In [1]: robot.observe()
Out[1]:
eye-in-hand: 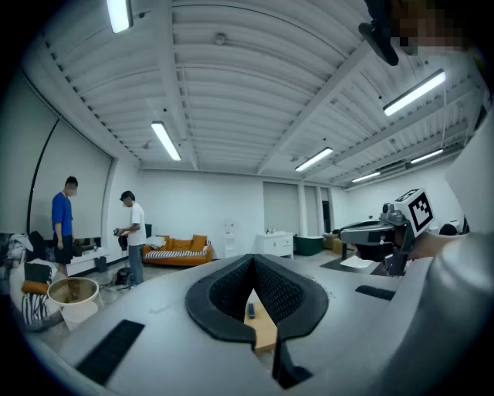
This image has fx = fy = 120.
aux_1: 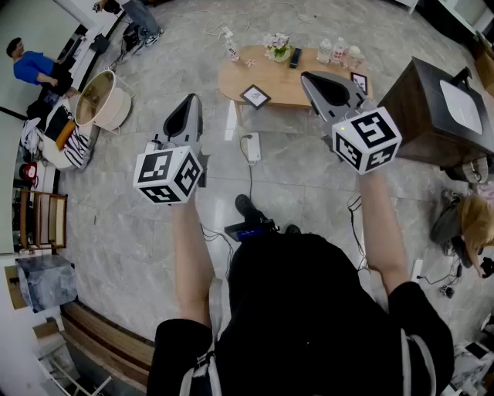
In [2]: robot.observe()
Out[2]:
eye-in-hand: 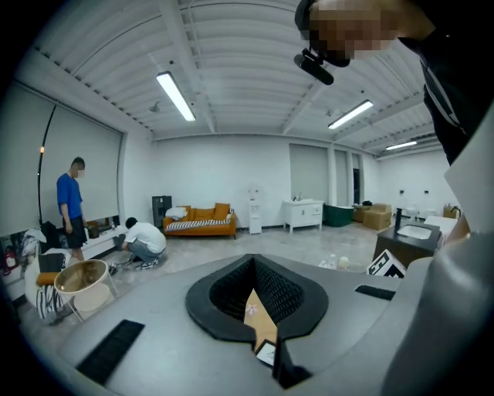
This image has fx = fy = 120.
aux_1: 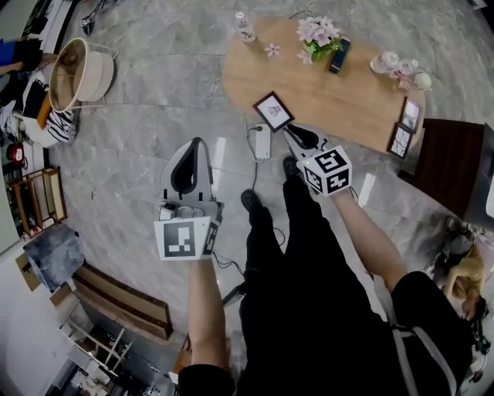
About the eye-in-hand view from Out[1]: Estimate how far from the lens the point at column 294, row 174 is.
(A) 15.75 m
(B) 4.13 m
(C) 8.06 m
B
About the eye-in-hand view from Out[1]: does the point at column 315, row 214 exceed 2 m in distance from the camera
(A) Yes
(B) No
A
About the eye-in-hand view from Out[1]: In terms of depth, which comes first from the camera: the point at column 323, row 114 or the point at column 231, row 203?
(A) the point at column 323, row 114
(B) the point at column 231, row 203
A
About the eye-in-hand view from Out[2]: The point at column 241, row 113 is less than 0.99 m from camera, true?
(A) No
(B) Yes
A
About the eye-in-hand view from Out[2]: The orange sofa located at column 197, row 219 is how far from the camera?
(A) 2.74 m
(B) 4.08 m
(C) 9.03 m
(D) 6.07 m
A
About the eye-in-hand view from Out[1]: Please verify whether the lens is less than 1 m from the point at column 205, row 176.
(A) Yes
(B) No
B
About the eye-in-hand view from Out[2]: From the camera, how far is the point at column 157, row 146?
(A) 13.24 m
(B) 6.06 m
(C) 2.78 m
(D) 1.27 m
C
